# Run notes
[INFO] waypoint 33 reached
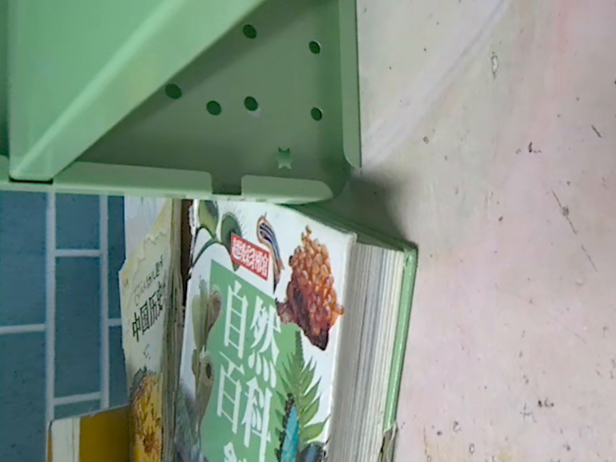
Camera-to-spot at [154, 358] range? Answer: The estimated depth of the spot at [154, 358] from the camera is 579 millimeters.
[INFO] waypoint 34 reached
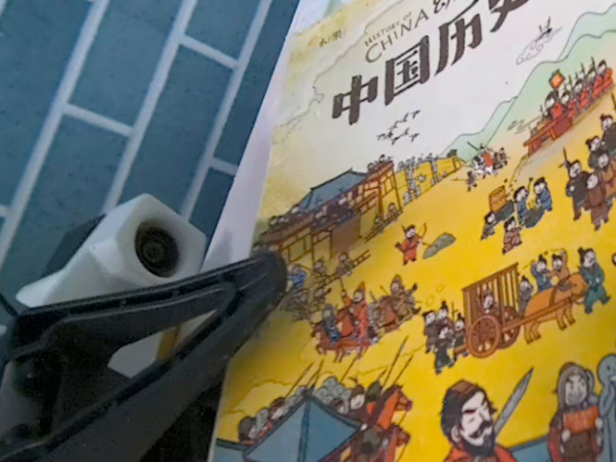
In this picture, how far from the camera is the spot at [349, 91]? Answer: By my estimate, the spot at [349, 91] is 279 millimeters from the camera.
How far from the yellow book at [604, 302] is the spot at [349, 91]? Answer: Going straight from the spot at [349, 91] to the yellow book at [604, 302] covers 177 millimeters.
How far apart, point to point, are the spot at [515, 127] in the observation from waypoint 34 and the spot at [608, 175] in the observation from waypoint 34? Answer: The estimated distance from the spot at [608, 175] in the observation from waypoint 34 to the spot at [515, 127] in the observation from waypoint 34 is 42 millimeters.
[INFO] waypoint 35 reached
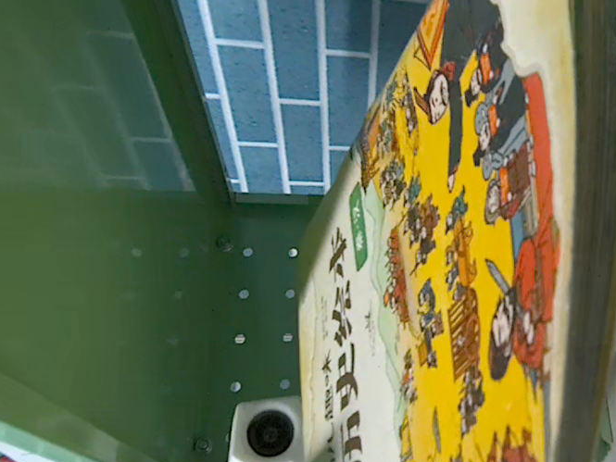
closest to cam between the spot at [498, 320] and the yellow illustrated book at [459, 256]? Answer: Of the yellow illustrated book at [459, 256] and the spot at [498, 320], the one nearer the lens is the spot at [498, 320].
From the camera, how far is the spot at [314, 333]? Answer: In this image, the depth of the spot at [314, 333] is roughly 301 millimeters.
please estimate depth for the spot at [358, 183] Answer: The spot at [358, 183] appears at a camera distance of 252 millimeters.
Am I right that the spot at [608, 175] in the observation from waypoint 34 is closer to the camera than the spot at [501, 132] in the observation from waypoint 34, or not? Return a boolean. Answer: true
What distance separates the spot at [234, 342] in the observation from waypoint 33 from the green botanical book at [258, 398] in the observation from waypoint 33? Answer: In the real scene, the spot at [234, 342] in the observation from waypoint 33 and the green botanical book at [258, 398] in the observation from waypoint 33 are separated by 34 millimeters, point to point.
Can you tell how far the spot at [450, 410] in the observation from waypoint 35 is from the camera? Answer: The spot at [450, 410] in the observation from waypoint 35 has a depth from the camera of 148 millimeters.
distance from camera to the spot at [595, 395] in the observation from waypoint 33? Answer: The spot at [595, 395] in the observation from waypoint 33 sits 178 millimeters from the camera.
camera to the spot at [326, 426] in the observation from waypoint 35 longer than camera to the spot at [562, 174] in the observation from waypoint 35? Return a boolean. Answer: true
